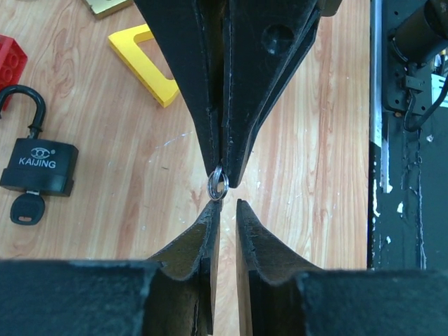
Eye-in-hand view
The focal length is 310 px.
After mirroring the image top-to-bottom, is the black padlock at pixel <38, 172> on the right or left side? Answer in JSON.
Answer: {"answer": "left"}
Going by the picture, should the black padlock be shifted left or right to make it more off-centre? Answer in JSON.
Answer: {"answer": "left"}
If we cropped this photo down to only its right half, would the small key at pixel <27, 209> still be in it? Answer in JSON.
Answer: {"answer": "no"}
